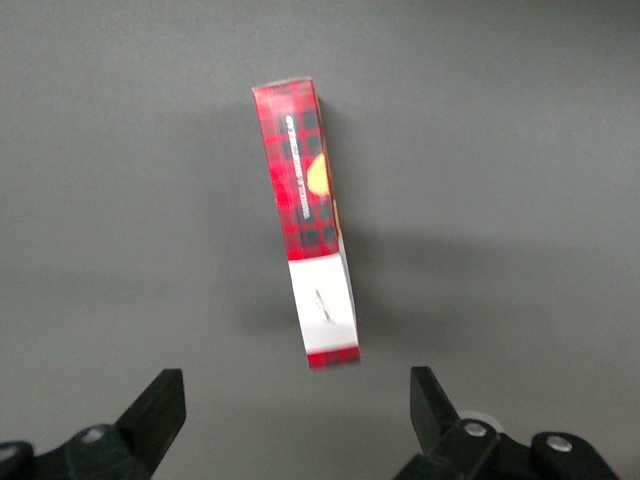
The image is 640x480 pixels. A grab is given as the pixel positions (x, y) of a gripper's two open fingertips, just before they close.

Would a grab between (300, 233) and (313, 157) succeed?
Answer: No

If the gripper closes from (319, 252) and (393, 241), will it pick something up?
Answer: No

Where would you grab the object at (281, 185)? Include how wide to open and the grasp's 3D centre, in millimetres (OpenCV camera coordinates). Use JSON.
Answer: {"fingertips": [[275, 239], [350, 226]], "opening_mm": 61, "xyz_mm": [-8, -10, 310]}

